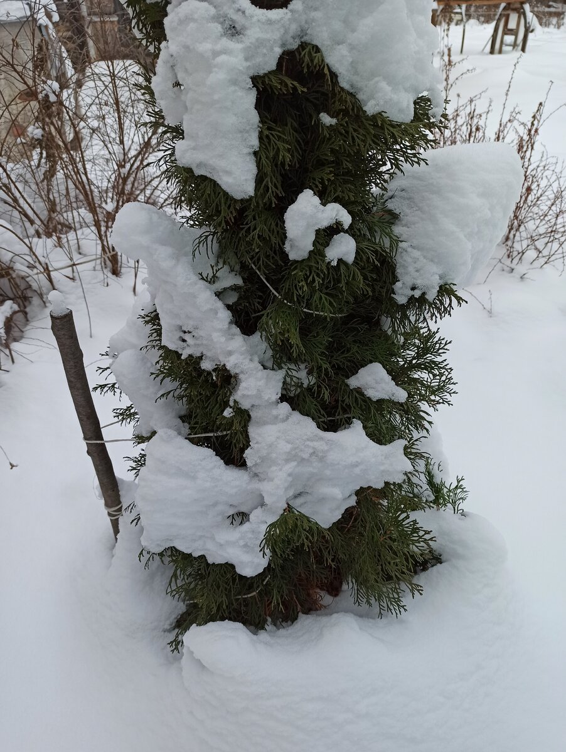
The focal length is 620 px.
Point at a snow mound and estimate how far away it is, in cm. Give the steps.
Location: (452, 215)
Edges: (399, 301), (498, 143)
Size in the image = sqrt((498 - 399)^2 + (301 - 143)^2) = 186 px
Real size: about 29.7 cm
Depth = focal length * real size / size in the image = 620 * 29.7 / 186 = 99.0 cm
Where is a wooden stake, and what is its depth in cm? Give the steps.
Location: (87, 413)
Edges: (58, 311), (117, 537)
Size in the image = sqrt((117 - 58)^2 + (537 - 311)^2) = 234 px
Real size: about 49.9 cm
Depth = focal length * real size / size in the image = 620 * 49.9 / 234 = 132.2 cm
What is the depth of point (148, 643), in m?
1.353
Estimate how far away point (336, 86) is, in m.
0.837
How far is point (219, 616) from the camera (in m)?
1.256
